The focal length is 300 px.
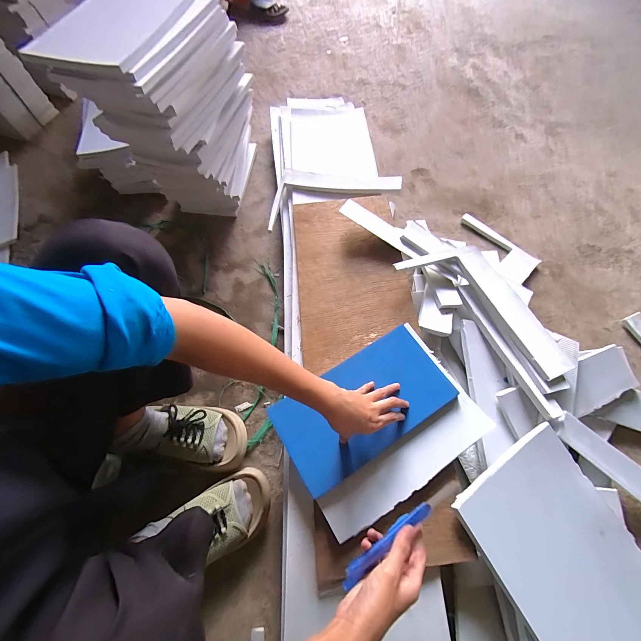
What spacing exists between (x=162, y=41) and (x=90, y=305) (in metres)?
0.488

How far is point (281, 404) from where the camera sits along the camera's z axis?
49.4 centimetres

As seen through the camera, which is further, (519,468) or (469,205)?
(469,205)

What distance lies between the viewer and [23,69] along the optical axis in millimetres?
885

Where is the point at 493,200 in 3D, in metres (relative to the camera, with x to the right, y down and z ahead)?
(0.487, -0.340, 0.848)

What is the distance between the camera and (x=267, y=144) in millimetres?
946

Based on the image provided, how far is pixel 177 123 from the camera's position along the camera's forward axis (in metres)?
0.519

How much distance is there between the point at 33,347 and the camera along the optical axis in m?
0.185

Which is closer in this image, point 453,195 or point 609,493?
point 609,493

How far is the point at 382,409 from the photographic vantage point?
44.1 centimetres

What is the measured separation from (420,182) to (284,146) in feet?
1.371

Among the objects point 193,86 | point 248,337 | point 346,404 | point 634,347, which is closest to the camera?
point 248,337

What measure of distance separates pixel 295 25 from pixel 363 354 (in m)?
1.531

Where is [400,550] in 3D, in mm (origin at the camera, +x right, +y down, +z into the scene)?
(87, 249, 325)

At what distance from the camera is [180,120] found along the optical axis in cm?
52.3

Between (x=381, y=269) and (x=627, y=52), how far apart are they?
1.566m

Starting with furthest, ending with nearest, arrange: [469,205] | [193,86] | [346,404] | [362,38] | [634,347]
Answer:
[362,38]
[469,205]
[634,347]
[193,86]
[346,404]

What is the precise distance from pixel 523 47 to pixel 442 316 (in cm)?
136.1

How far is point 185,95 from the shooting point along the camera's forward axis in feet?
1.695

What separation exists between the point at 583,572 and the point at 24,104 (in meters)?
1.681

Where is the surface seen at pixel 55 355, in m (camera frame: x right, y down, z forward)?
(-0.172, 0.022, 0.195)

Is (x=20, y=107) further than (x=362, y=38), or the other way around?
(x=362, y=38)

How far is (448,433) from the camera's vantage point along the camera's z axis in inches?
18.78
